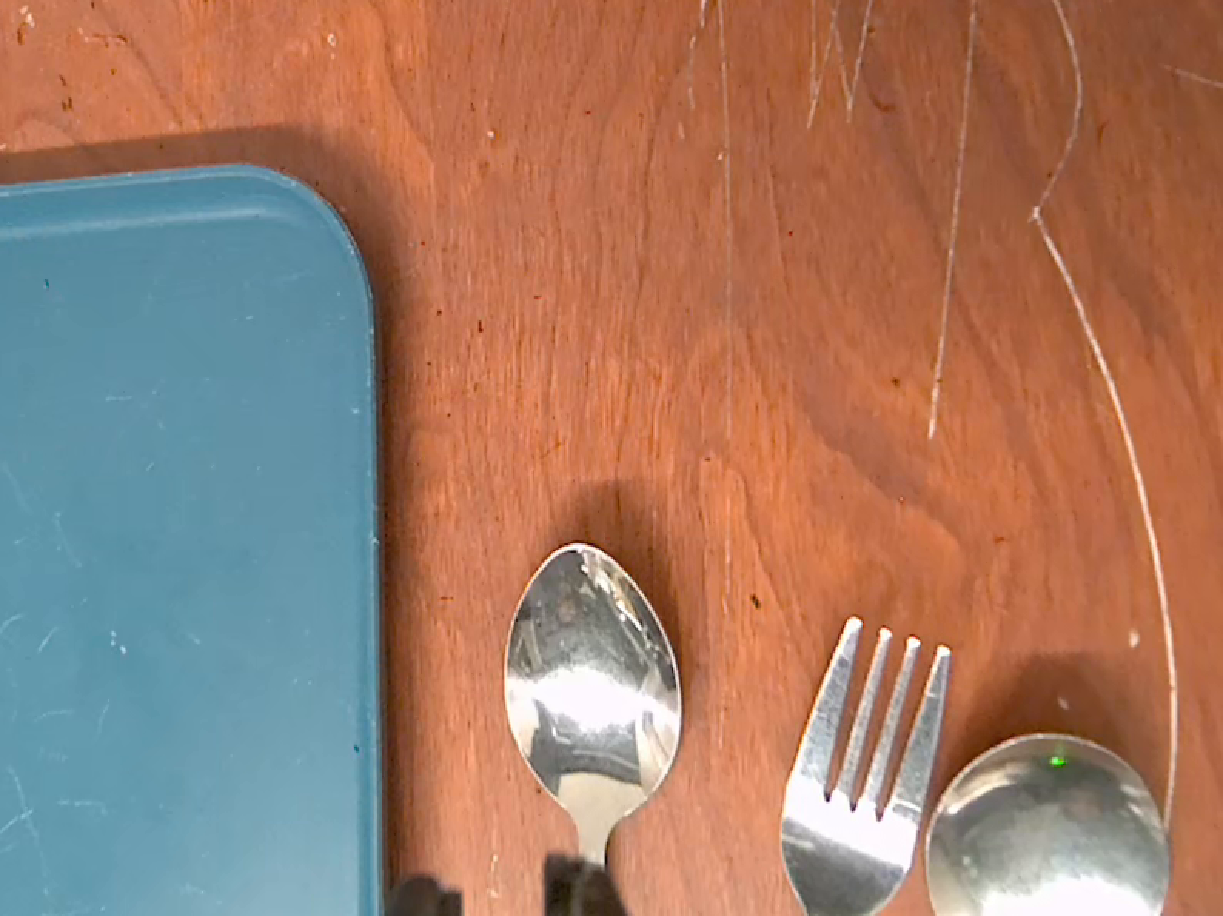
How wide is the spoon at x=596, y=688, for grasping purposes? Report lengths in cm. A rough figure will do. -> The spoon at x=596, y=688: about 4 cm.
